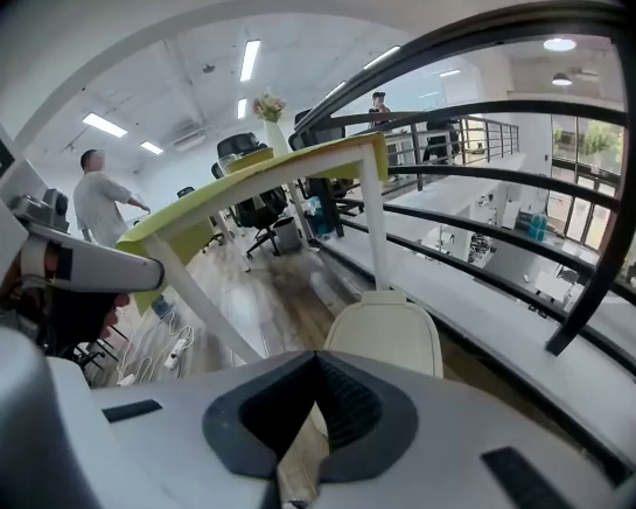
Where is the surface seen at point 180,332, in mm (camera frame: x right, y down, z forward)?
(-1100, 605, 1105)

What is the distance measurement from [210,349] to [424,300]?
1200mm

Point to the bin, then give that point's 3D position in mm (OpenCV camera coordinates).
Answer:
[386,329], at (135, 145, 313)

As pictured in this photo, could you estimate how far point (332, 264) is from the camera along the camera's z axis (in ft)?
4.341

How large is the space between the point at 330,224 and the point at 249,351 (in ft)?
3.961

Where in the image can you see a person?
[99,200]

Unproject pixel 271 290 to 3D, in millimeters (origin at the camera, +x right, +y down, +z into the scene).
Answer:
(-347, 263, 1260)

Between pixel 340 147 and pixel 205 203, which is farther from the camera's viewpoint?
pixel 340 147

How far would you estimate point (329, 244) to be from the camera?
1.404 meters

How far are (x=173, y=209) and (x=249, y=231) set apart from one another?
2829 mm

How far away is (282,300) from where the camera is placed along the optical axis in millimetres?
1112

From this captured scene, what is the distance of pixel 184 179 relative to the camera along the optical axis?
433.0 centimetres

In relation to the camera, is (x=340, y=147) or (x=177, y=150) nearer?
(x=340, y=147)

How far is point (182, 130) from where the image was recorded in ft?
12.279

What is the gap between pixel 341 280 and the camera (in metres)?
1.121

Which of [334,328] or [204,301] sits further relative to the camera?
[204,301]

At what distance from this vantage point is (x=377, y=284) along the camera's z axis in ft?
2.713

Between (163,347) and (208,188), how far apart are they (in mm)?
1416

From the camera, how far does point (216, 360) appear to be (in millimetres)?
809
